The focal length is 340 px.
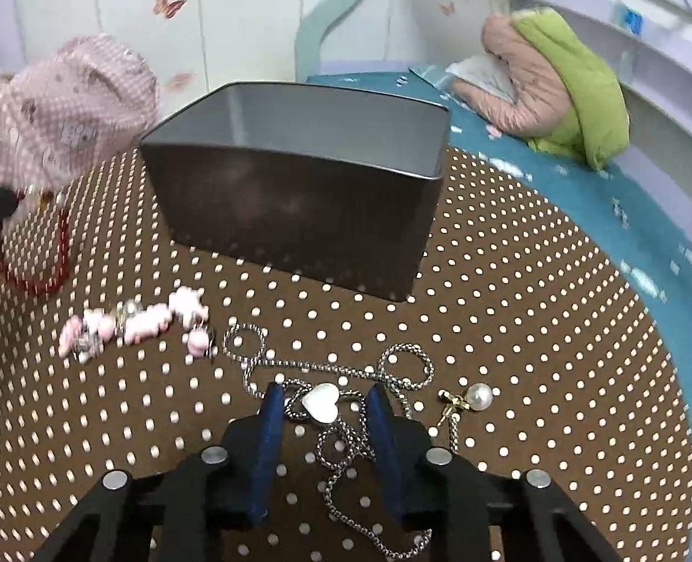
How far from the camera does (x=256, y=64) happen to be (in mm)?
1155

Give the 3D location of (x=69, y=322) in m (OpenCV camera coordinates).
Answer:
(-0.144, 0.018, 0.131)

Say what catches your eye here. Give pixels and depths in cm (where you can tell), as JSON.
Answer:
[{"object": "white heart pendant", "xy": [320, 407], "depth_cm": 11.5}, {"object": "silver chain necklace", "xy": [352, 445]}, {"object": "pink charm bracelet", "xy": [135, 323]}]

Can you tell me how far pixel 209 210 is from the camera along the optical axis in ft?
0.501

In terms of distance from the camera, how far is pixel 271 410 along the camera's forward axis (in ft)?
0.301

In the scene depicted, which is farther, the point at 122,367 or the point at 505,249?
the point at 505,249

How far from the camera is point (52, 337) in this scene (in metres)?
0.134

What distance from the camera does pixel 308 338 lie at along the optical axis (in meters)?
0.145

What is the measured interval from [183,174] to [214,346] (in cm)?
8.1

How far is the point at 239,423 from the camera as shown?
84mm

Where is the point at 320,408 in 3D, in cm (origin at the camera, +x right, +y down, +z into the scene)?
(-0.9, 4.6, 11.5)

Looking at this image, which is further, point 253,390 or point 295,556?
point 253,390

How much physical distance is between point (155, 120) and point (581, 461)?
1.261 meters

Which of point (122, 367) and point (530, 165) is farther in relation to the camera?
point (530, 165)

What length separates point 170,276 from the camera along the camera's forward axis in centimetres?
16.5

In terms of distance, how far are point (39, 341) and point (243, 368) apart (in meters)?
0.134

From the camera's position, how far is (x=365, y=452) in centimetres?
11.4

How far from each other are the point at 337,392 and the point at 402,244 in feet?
0.209
